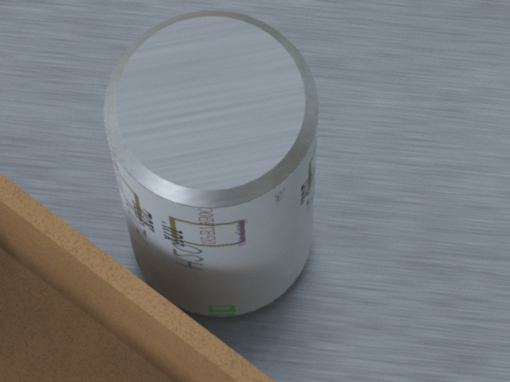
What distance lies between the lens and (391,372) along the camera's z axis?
0.669m

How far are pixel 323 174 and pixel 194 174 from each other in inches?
5.41

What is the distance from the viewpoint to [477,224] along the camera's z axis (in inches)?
27.11

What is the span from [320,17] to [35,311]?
157 millimetres

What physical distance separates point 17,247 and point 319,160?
0.118 m

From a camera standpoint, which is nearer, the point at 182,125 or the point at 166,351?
the point at 182,125

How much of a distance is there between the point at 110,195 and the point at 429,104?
4.89 inches

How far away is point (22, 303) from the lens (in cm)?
67.7

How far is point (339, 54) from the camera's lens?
713 millimetres

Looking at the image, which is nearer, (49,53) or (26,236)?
(26,236)

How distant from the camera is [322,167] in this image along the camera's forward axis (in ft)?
2.288

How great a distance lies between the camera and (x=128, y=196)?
0.597m

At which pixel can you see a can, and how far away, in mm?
(215, 159), 568 mm

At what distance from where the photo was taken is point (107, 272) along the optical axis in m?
0.605

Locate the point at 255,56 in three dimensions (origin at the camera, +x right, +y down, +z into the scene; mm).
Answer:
(0, -42, 580)

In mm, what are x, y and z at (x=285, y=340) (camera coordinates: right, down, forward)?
(11, 54, 674)

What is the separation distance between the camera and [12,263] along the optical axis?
682mm

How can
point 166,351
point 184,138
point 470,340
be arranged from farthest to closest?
point 470,340, point 166,351, point 184,138
